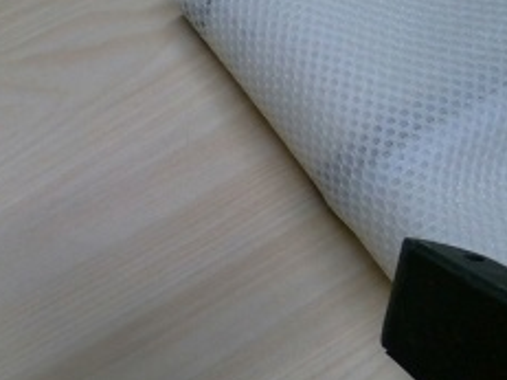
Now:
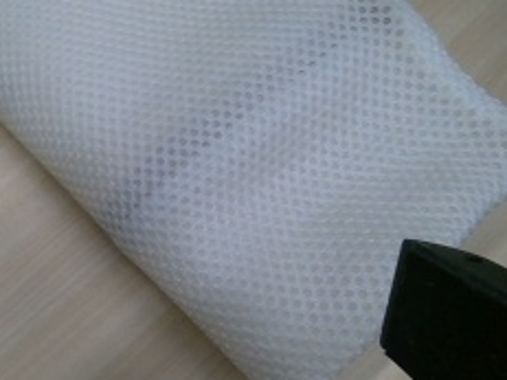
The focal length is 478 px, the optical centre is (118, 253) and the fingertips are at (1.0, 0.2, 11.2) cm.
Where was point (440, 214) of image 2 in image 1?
out of view
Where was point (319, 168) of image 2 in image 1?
out of view
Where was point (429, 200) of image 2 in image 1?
out of view
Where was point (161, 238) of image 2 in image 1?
[377, 206]
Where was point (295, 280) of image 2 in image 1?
out of view
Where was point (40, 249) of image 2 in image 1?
[245, 191]
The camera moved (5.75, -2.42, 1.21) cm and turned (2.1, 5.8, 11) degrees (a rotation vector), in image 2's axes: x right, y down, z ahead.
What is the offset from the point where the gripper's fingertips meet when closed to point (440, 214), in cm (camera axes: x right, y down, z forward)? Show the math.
Match in image 1: out of view, so can't triangulate
Depth ≈ 15.4 cm
Right of the camera = (x - centre x) × depth / focal length = (440 - 118) × 15.4 / 478 = 10.4 cm
Down from the camera = (y - centre y) × depth / focal length = (214 - 253) × 15.4 / 478 = -1.3 cm
From the fingertips = (right, down, depth) - fingertips = (10.4, -1.3, 15.4) - (1.0, 0.2, 11.2) = (9.4, -1.5, 4.2) cm
If I closed now, would that point be between the fingertips? no
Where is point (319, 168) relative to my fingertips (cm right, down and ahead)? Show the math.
Match in image 1: out of view, so can't triangulate
Depth ≈ 16.4 cm
Right of the camera = (x - centre x) × depth / focal length = (319 - 118) × 16.4 / 478 = 6.9 cm
Down from the camera = (y - centre y) × depth / focal length = (168 - 253) × 16.4 / 478 = -2.9 cm
From the fingertips = (right, down, depth) - fingertips = (6.9, -2.9, 16.4) - (1.0, 0.2, 11.2) = (5.9, -3.1, 5.2) cm
If I closed now, would that point be between the fingertips? no
